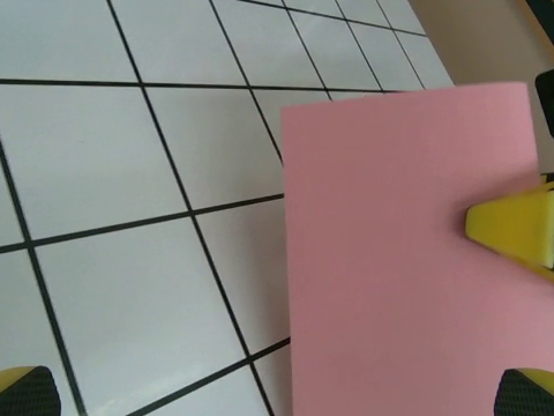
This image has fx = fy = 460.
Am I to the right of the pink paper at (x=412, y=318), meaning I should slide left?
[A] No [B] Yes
[A]
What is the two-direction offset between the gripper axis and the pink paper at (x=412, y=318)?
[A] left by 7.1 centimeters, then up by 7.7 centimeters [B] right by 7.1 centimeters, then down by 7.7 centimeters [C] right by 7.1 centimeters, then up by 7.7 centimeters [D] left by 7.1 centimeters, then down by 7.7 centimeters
[B]
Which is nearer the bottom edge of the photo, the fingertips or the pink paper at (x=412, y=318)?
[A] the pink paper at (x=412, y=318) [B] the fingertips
[B]
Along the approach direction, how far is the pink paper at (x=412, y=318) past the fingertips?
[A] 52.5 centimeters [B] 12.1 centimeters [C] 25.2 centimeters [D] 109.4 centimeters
[B]
